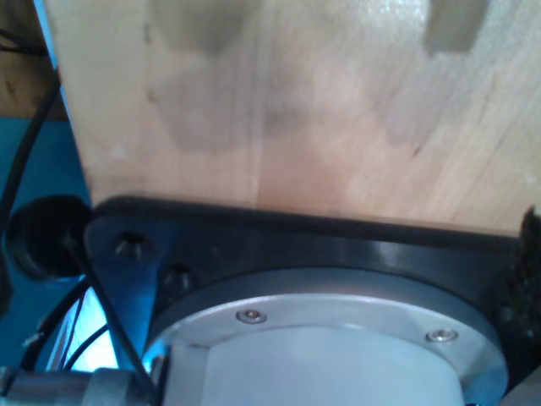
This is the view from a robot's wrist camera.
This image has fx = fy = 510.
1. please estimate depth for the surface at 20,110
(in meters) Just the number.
1.097
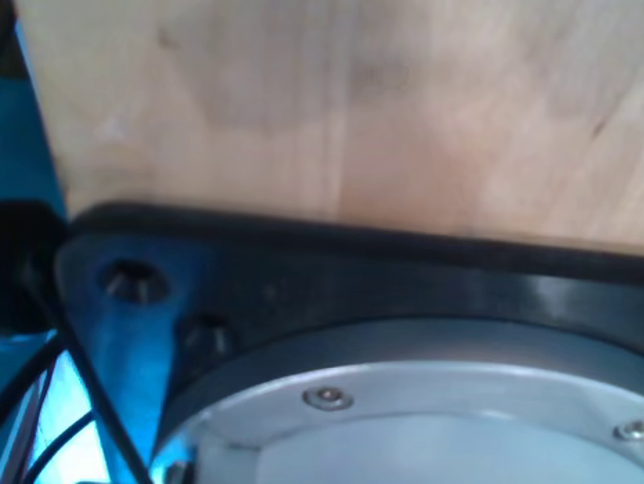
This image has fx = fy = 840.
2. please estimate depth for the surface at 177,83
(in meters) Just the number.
0.113
